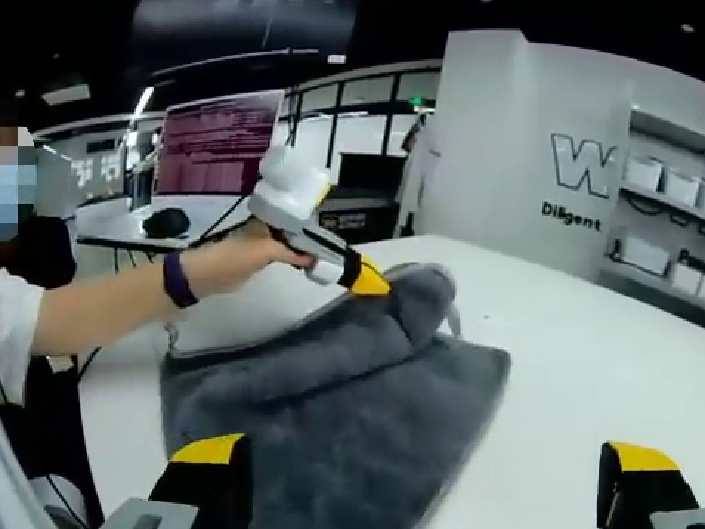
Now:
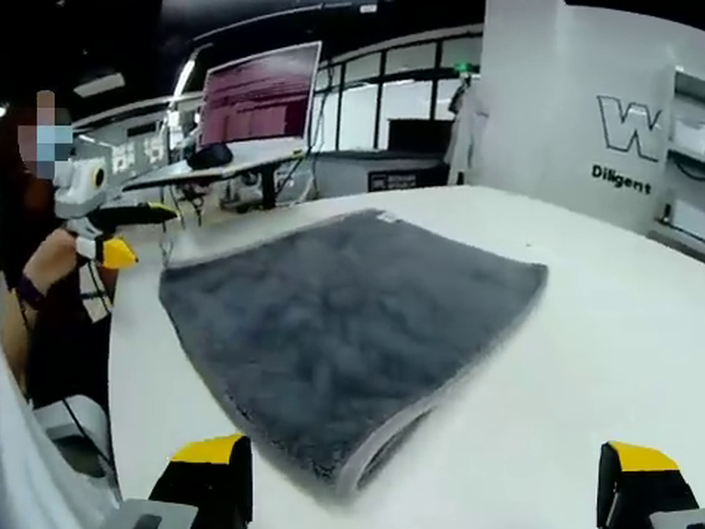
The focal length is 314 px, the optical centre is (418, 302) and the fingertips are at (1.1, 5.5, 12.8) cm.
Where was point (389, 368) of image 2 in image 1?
[377, 491]
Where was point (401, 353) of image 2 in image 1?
[385, 472]
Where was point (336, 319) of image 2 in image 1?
[319, 439]
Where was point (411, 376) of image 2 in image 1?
[400, 499]
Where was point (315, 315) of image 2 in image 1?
[299, 434]
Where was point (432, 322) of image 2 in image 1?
[410, 433]
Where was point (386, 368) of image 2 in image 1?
[374, 491]
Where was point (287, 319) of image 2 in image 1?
[272, 439]
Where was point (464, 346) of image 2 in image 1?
[443, 458]
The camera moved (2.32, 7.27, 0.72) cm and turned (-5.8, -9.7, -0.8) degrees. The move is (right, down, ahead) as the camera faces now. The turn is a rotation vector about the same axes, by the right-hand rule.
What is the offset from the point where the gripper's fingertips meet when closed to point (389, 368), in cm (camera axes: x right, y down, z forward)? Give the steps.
Same point in image 1: (377, 491)
Lens distortion: too large to triangulate
Depth ≈ 20.2 cm
Right of the camera ≈ -1.9 cm
Down from the camera ≈ 4.4 cm
From the fingertips = (right, down, depth) − fingertips = (-1.9, 4.4, 20.2) − (1.1, 5.5, 12.8) = (-3.0, -1.1, 7.4) cm
Would closing now pinch that exact spot? no
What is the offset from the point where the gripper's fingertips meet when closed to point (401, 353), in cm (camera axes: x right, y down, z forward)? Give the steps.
Same point in image 1: (385, 472)
Lens distortion: too large to triangulate
Depth ≈ 21.7 cm
Right of the camera = (x − centre x) × depth / focal length = (401 − 418) × 21.7 / 314 = -1.2 cm
Down from the camera = (y − centre y) × depth / focal length = (353 − 302) × 21.7 / 314 = 3.5 cm
From the fingertips = (right, down, depth) − fingertips = (-1.2, 3.5, 21.7) − (1.1, 5.5, 12.8) = (-2.3, -2.0, 8.9) cm
Would closing now pinch that exact spot? no
